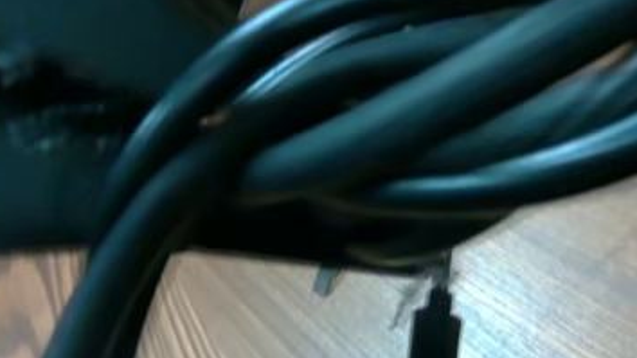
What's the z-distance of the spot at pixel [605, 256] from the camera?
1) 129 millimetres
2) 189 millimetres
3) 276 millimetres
3

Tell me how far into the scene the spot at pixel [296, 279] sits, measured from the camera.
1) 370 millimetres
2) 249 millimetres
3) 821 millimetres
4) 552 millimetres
1

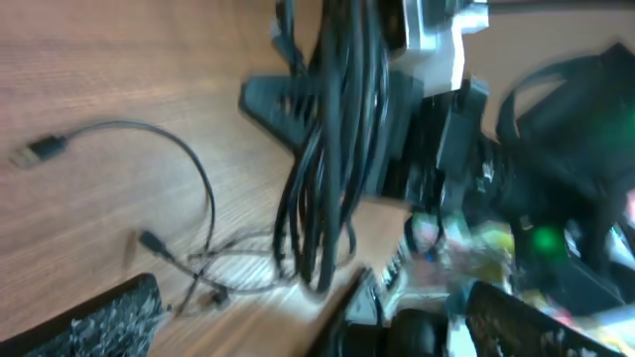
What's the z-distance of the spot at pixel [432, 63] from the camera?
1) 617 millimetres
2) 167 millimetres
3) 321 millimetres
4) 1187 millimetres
2

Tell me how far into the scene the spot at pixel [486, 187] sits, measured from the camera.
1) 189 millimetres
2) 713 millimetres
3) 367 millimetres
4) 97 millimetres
1

